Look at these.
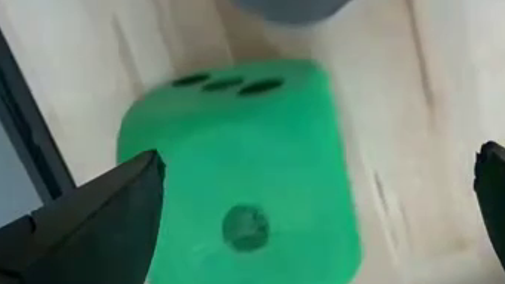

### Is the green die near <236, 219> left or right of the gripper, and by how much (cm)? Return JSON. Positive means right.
{"right_cm": -2.7}

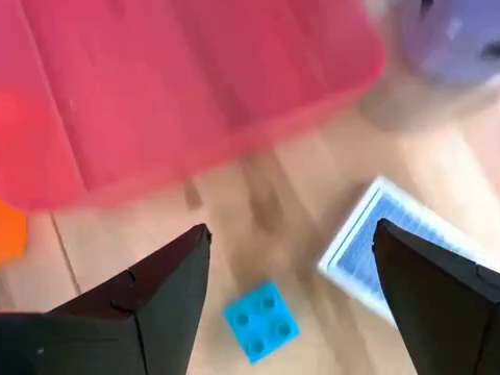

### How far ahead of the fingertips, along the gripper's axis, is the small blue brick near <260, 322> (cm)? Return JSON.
{"answer_cm": 4.7}

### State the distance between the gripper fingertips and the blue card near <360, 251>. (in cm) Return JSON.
{"answer_cm": 9.6}

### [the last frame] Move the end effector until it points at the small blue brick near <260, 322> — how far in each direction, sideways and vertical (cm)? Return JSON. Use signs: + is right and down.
{"right_cm": -1.4, "down_cm": 7.7}

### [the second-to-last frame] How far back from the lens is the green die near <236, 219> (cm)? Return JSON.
{"answer_cm": 16.1}

